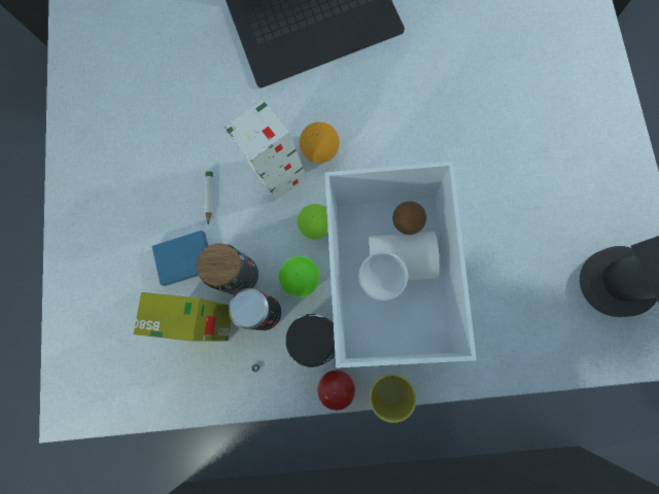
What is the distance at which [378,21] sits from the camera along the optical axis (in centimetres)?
94.9

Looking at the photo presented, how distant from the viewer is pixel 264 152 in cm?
71.2

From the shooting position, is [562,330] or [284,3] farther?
[284,3]

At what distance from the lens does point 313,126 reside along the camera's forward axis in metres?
0.86

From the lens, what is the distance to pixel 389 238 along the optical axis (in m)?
0.77

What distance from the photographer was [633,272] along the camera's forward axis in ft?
2.28

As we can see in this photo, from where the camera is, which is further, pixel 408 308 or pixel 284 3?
pixel 284 3

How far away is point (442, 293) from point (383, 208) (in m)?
0.19

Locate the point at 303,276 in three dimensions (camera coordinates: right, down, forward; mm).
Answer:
(-46, 51, 800)

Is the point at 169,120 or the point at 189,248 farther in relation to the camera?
the point at 169,120

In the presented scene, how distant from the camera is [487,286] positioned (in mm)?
835

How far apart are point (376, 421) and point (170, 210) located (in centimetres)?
93.1

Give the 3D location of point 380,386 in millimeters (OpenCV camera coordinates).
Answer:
(90, 247, 814)

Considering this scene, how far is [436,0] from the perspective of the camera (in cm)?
96.0

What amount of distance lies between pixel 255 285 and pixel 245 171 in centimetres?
23.2

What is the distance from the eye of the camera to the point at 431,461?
4.515ft

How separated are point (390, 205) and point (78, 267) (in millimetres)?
628

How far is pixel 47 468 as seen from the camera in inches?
58.95

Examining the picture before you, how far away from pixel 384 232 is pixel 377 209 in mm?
47

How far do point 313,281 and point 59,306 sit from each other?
513 millimetres

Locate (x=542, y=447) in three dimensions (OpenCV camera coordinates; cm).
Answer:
(63.9, 60.2, 138.1)
